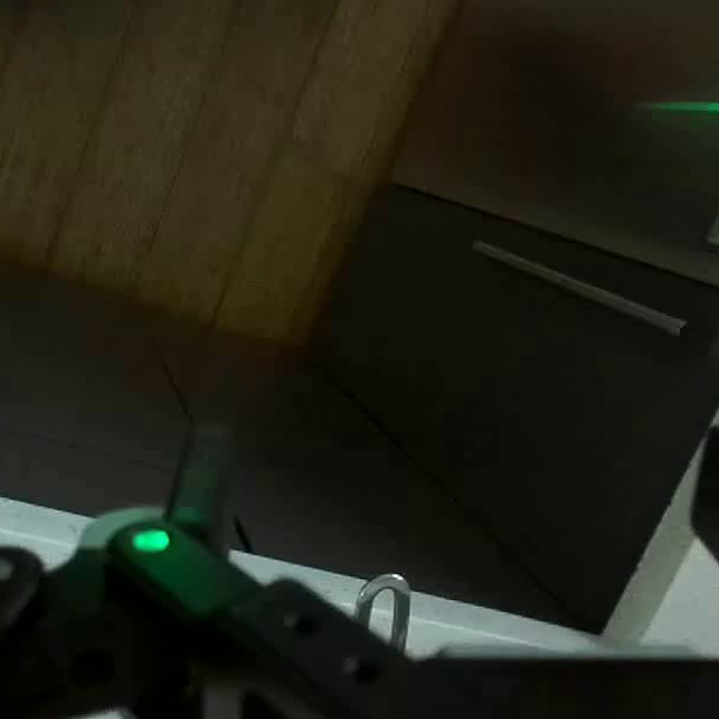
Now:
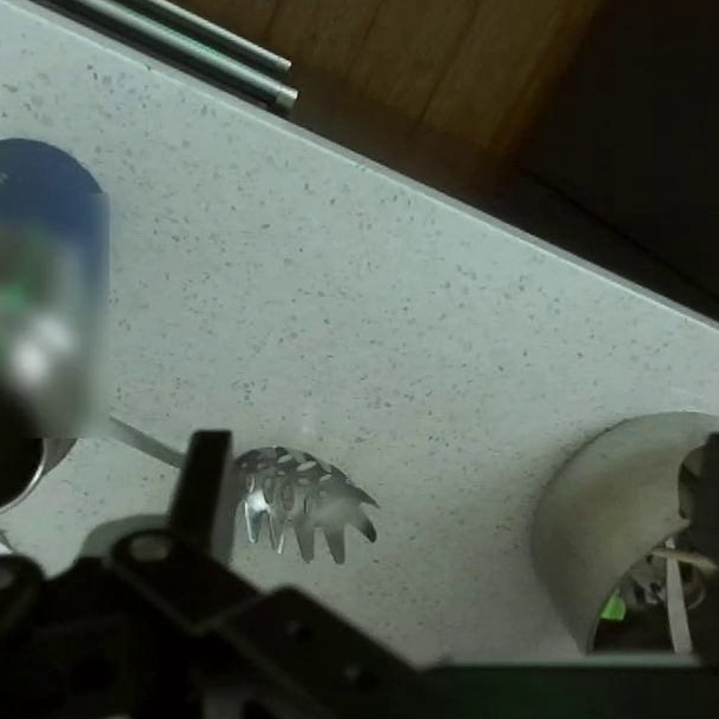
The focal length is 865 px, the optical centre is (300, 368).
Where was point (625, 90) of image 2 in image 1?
[384, 286]
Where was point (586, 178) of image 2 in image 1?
[359, 370]
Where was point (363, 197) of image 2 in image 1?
out of view
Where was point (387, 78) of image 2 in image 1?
[176, 283]
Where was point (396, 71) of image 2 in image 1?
[184, 276]
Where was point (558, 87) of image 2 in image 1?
[338, 279]
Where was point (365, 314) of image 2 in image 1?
out of view
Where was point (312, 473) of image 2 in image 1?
out of view
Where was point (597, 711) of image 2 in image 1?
on the gripper
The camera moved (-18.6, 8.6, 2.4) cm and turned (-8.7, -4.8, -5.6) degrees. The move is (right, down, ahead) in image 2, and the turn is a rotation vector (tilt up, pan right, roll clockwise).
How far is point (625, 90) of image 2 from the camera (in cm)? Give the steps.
Match in image 1: (384, 286)
Lens distortion: small
Corrected for the turn = (384, 286) rotated by (8.7, 4.8, 5.6) degrees = (476, 161)
Disparity in x = 476 - 625 = -149 px
Pixels from centre = 476 - 300 = 176 px
Depth = (focal length · move right - pixels from centre · move ahead) / disparity = (865 · (-18.6) - 176 · 2.4) / (-149) = (-16089 - 422.4) / (-149) = -16511.4 / (-149) = 110.8 cm
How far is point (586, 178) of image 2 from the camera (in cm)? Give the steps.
Match in image 1: (359, 370)
Lens distortion: small
Corrected for the turn = (359, 370) rotated by (8.7, 4.8, 5.6) degrees = (439, 247)
Disparity in x = 439 - 586 = -147 px
Pixels from centre = 439 - 300 = 139 px
Depth = (focal length · move right - pixels from centre · move ahead) / disparity = (865 · (-18.6) - 139 · 2.4) / (-147) = (-16089 - 333.6) / (-147) = -16422.6 / (-147) = 111.7 cm
